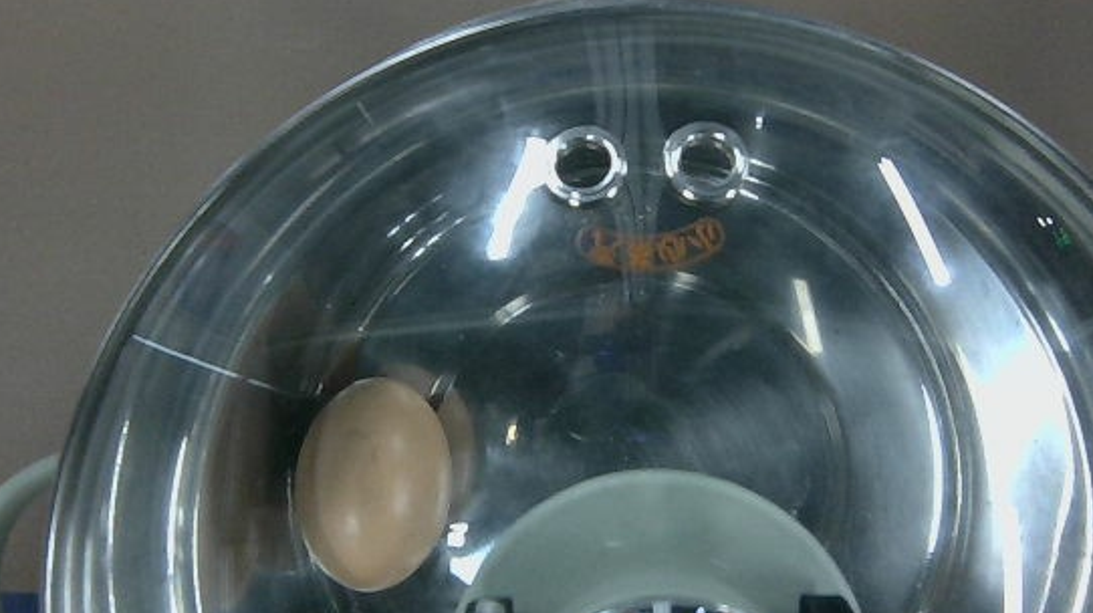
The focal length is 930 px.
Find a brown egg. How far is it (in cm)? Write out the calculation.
Pixel: (372, 480)
Edges: (373, 380), (373, 589)
Size in the image = 589 - 380 = 209 px
Actual size ≈ 5.7 cm
Distance = focal length * actual size / size in the image = 930 * 5.7 / 209 = 25.4 cm
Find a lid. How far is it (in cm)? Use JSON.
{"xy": [642, 230], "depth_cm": 26.2}
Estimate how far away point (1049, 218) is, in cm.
19.4
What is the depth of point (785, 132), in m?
0.223
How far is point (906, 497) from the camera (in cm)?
24.8
